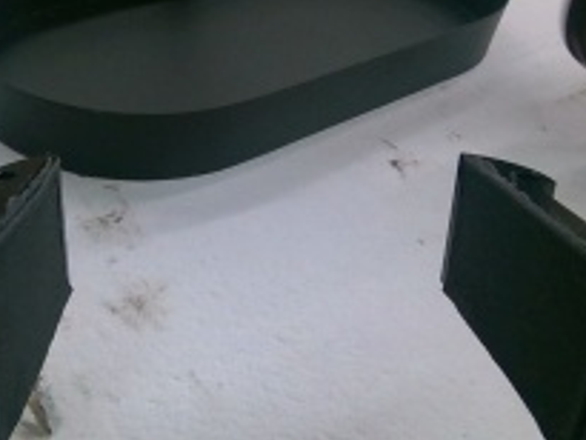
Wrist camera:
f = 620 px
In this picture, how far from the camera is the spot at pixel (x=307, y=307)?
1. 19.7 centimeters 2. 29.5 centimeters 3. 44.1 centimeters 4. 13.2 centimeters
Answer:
1
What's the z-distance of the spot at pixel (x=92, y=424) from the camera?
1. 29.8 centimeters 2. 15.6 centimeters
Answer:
2
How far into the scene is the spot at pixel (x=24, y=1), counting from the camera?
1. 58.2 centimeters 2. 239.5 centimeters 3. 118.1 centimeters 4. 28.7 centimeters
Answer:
4
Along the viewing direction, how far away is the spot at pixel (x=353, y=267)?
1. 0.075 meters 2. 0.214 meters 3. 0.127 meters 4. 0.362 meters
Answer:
2
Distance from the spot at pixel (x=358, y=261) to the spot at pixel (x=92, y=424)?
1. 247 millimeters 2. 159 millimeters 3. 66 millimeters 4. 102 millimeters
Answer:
4
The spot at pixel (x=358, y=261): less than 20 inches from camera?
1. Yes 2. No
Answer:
1
